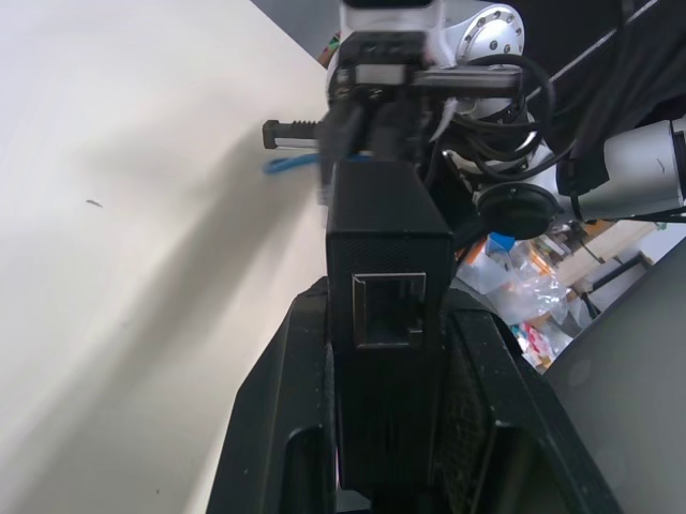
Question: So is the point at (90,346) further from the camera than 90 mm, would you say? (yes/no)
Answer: yes

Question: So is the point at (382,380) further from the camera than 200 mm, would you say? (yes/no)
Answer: no

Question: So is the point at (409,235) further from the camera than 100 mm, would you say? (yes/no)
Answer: no

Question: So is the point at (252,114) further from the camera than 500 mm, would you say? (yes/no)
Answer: no

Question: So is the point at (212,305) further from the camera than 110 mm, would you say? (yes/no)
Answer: yes

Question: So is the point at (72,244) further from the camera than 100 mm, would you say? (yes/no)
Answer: yes

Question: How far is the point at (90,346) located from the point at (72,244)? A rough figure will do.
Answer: approx. 49 mm

